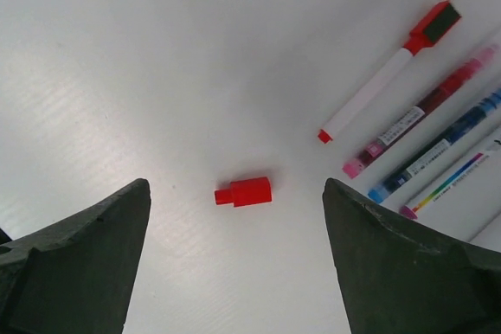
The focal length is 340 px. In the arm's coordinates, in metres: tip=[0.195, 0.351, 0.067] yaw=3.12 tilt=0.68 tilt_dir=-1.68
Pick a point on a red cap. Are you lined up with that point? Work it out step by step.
Red cap: pixel (244, 193)
Spot straight below the gripper: (230, 153)
Error right in the image ≈ 0.007 m
Error up in the image ≈ -0.023 m
Image right, in the arm's axes = (cos(yaw), sin(yaw)) = (cos(3.12), sin(3.12)) = (-1.000, 0.022)
Image up, in the arm's axes = (-sin(yaw), cos(yaw)) = (-0.022, -1.000)
Move = error right * image right + error up * image up = 0.007 * (-1.000, 0.022) + (-0.023) * (-0.022, -1.000) = (-0.006, 0.023) m
New position = tip + move = (0.195, 0.351) + (-0.006, 0.023) = (0.189, 0.374) m
Distance to move = sqrt((-0.006)^2 + 0.023^2) = 0.024 m
Lined up (within 0.02 m)? 0.024 >= 0.02, so no
